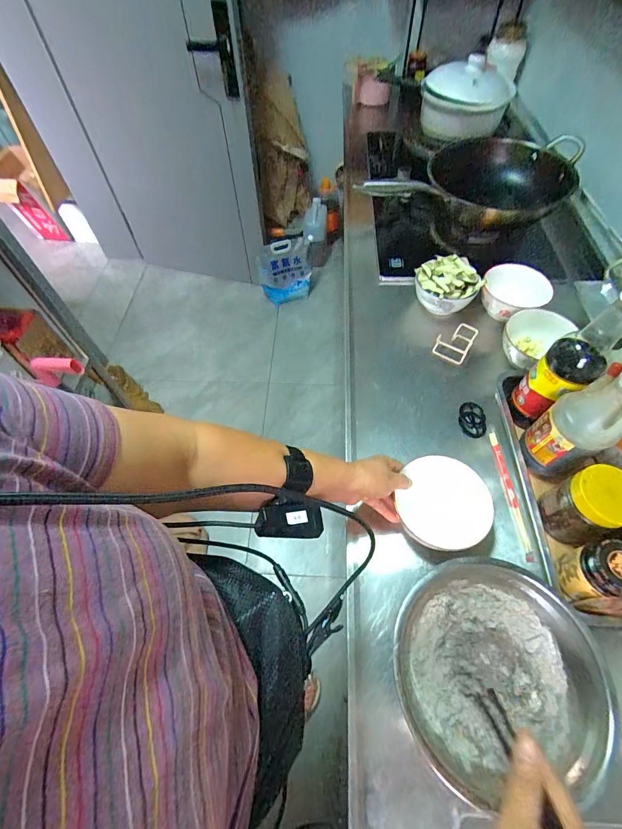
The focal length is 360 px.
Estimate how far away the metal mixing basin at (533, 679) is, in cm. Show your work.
Opposite edges: (492, 560), (492, 813)
Real size ≈ 30.2 cm
Apparent size = 813 - 560 = 253 px
Distance from the camera = focal length · real size / apparent size = 360 · 30.2 / 253 = 43.0 cm
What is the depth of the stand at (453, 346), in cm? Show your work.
Opposite edges: (465, 323), (445, 362)
Real size ≈ 8.8 cm
Apparent size = √((465 - 445)² + (362 - 323)²) = 44 px
Distance from the camera = focal length · real size / apparent size = 360 · 8.8 / 44 = 72.0 cm
